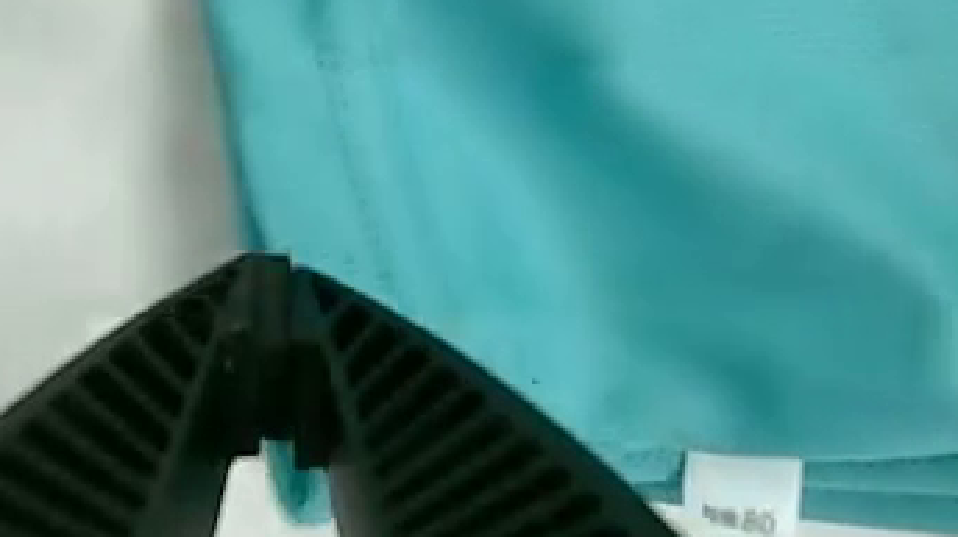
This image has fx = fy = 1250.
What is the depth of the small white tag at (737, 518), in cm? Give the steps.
Physical size ≈ 1.6 cm
Edge pixels: (686, 515), (800, 522)
Size in the image = √((800 − 686)² + (522 − 515)²) = 114 px
Depth = focal length × physical size / size in the image = 1250 × 1.6 / 114 = 17.5 cm
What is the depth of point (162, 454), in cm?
10.1
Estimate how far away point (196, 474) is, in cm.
10.6
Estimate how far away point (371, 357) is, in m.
0.114
